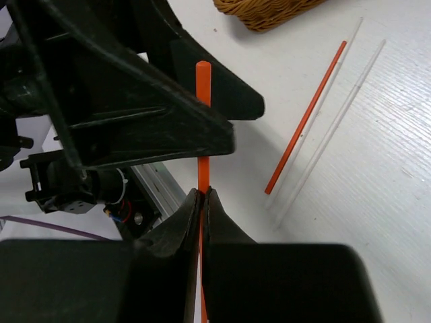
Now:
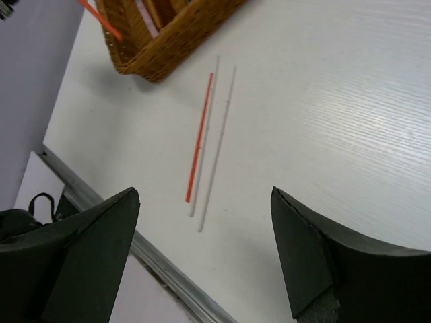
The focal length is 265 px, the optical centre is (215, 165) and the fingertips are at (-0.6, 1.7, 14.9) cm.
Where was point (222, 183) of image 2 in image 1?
[319, 185]
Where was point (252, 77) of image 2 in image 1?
[405, 61]
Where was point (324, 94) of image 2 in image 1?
out of view
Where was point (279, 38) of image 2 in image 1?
out of view
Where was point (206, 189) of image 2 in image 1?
[296, 186]
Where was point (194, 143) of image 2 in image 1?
[294, 128]
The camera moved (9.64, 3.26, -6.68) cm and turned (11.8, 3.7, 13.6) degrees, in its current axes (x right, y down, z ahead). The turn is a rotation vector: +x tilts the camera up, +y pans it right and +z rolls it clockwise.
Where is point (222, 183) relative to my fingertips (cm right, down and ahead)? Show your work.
In image 1: (319, 185)
Lens distortion: small
With the camera's turn undone = (319, 185) rotated by (-11.8, -3.7, -13.6) degrees = (311, 216)
Shift in x = 311 - 222 = 89 px
Pixels from centre = 311 - 215 = 96 px
Depth = (focal length · move right - pixels from centre · move ahead) / shift = (265 · 9.64 - 96 · (-6.68)) / 89 = (2554.6 - (-641.28)) / 89 = 3195.88 / 89 = 35.9 cm
Right of the camera = (x - centre x) · depth / focal length = (222 - 215) · 35.9 / 265 = 0.9 cm
Down from the camera = (y - centre y) · depth / focal length = (183 - 165) · 35.9 / 265 = 2.4 cm
From the fingertips = (right, down, depth) - fingertips = (0.9, 2.4, 35.9) - (-0.6, 1.7, 14.9) = (1.5, 0.7, 21.0) cm
Would closing now pinch that exact spot? no
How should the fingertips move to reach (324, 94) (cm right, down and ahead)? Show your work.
In image 1: out of view, so can't triangulate
Depth ≈ 29.4 cm
Right of the camera ≈ 12.2 cm
Down from the camera ≈ -8.0 cm
From the fingertips = (right, down, depth) - fingertips = (12.2, -8.0, 29.4) - (-0.6, 1.7, 14.9) = (12.8, -9.7, 14.5) cm
Would closing now pinch that exact spot? no
